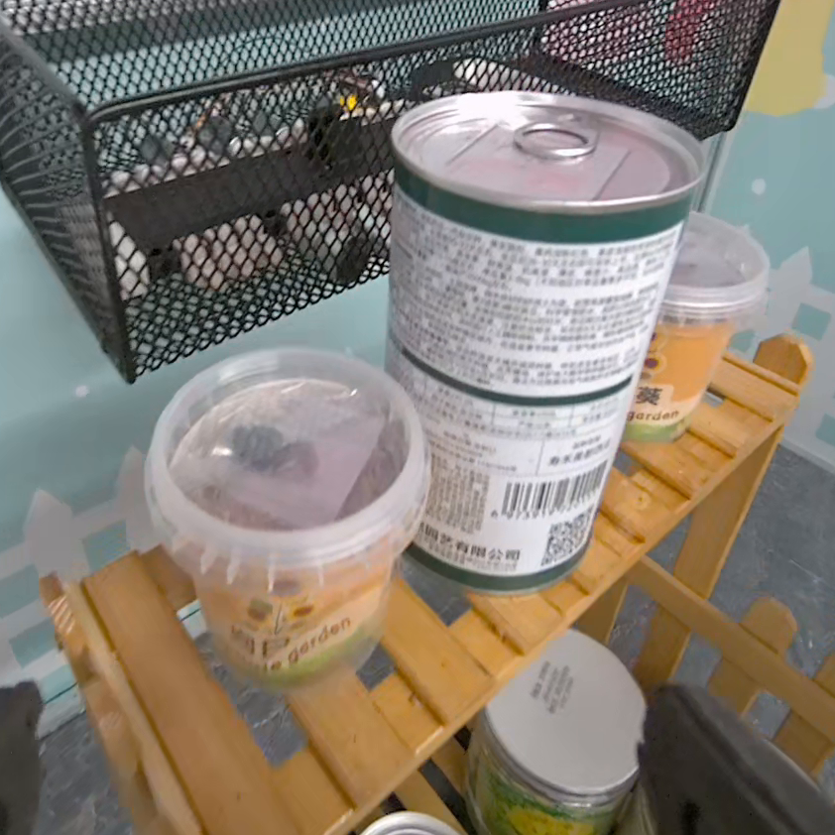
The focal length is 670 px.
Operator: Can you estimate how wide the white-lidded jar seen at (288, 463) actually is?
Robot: About 61 mm.
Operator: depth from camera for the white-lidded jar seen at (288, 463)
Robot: The depth is 159 mm.
